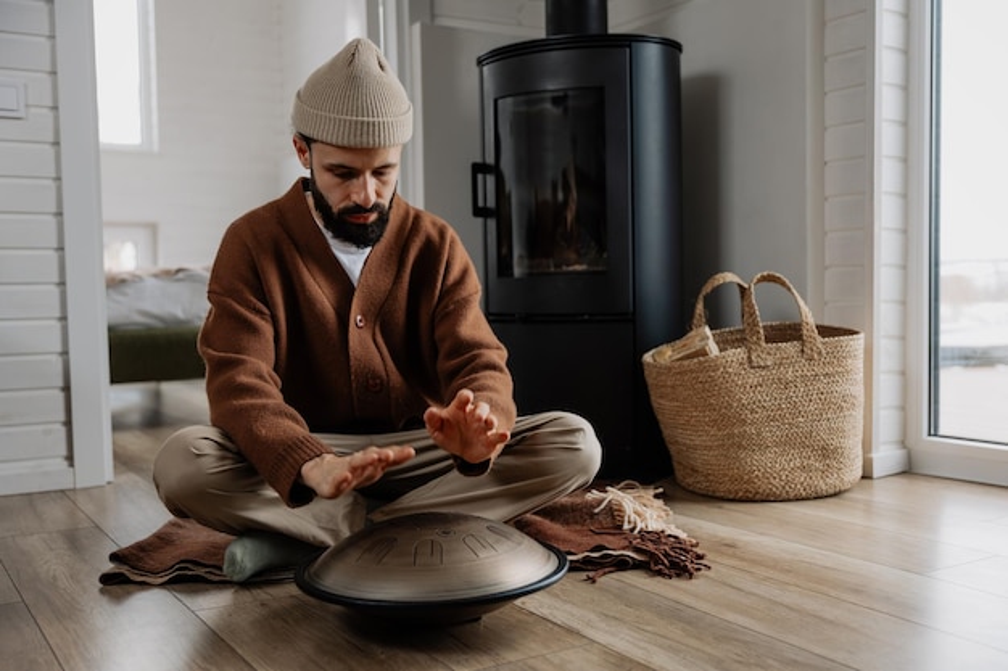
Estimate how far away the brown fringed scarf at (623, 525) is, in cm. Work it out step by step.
Edges: (513, 523), (709, 567)
True size ~ 38.4 cm
Size in the image = sqrt((709 - 513)**2 + (567 - 523)**2) = 201 px
Focal length ~ 1020 px
Distance from the camera = focal length * true size / size in the image = 1020 * 38.4 / 201 = 194.9 cm
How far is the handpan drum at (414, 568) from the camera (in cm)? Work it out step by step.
Edges: (301, 568), (568, 568)
True size ~ 35.8 cm
Size in the image = 568 - 301 = 267 px
Distance from the camera = focal length * true size / size in the image = 1020 * 35.8 / 267 = 136.8 cm
